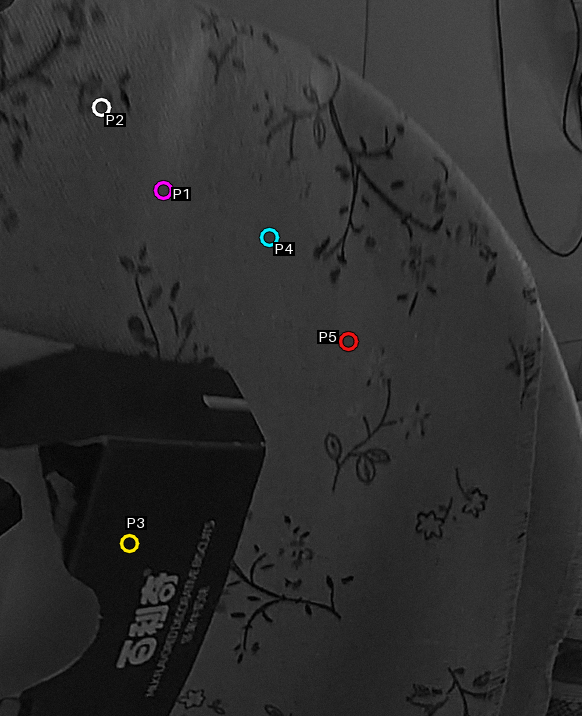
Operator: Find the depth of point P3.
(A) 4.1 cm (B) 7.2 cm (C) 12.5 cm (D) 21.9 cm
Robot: (C) 12.5 cm
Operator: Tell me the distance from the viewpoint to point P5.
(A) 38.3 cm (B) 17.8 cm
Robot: (B) 17.8 cm
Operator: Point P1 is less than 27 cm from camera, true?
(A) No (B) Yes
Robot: (B) Yes
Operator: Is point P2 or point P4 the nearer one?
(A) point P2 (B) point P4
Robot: (A) point P2
